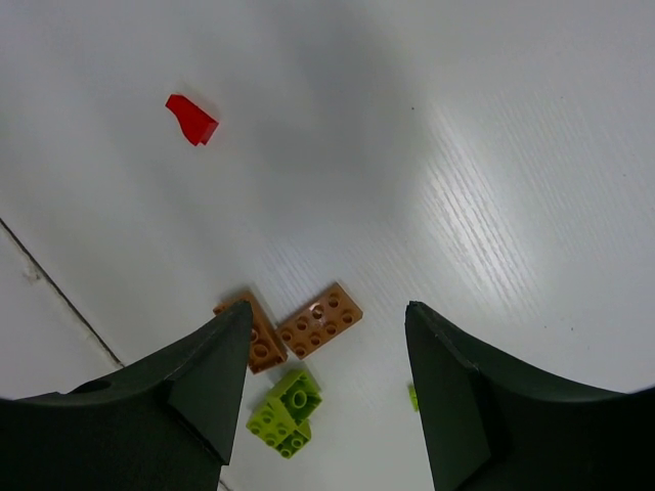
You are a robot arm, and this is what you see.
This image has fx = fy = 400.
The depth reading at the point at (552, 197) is 265 mm.
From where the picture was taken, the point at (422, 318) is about 123 mm away.
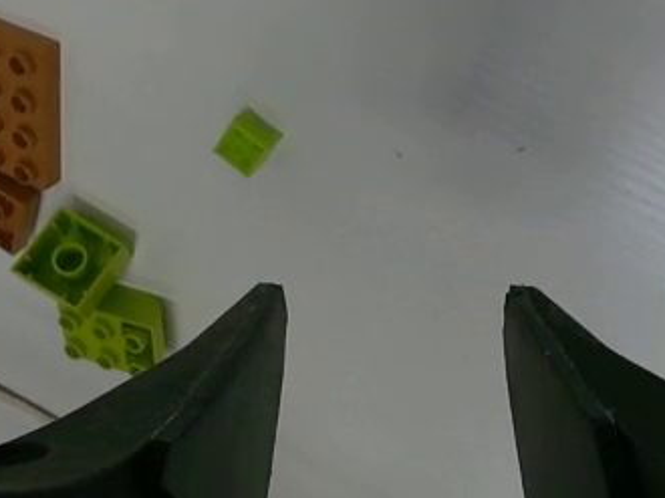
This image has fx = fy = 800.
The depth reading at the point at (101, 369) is 393 mm.
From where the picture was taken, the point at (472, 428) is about 319 mm away.
